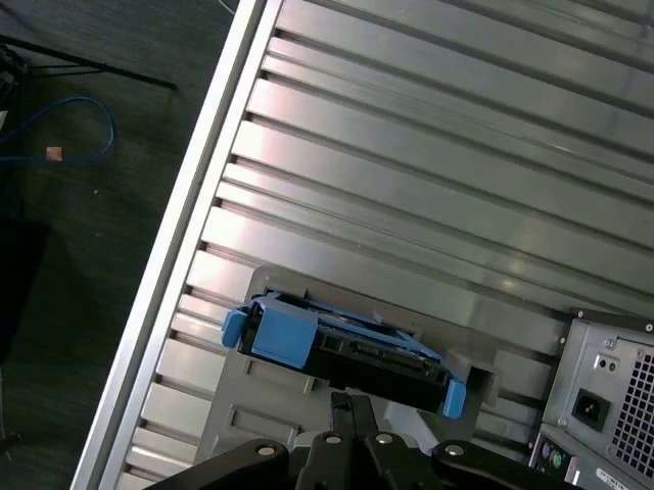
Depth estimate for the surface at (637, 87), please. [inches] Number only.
14.1
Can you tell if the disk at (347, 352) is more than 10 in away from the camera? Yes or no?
No.
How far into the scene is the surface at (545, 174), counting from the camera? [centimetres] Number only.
35.7
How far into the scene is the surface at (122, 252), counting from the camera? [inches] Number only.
45.7
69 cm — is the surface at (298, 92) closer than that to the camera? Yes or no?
Yes.
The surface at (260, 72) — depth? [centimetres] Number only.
35.6
